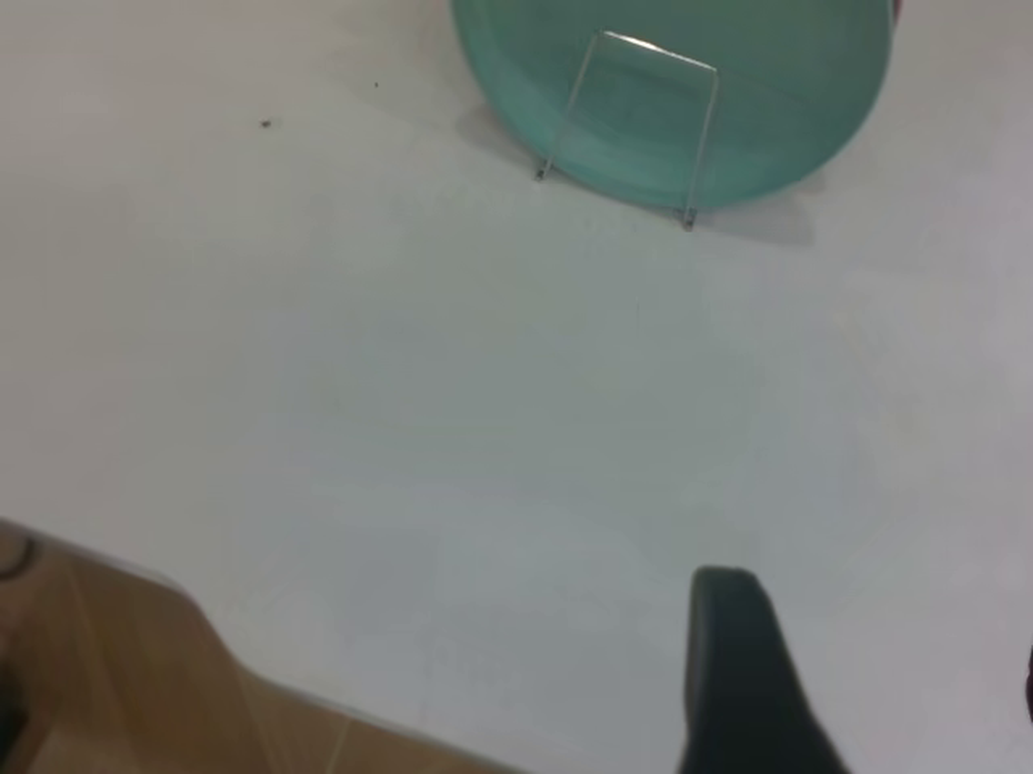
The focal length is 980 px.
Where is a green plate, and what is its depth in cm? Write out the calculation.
Pixel: (773, 66)
Endpoints: (496, 114), (869, 114)
Apparent span = 869 - 496 = 373 px
Actual span ≈ 18.6 cm
Distance = focal length · actual span / apparent span = 980 · 18.6 / 373 = 48.9 cm
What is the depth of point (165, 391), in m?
0.463
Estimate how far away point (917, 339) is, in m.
0.510
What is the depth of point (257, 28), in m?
0.566
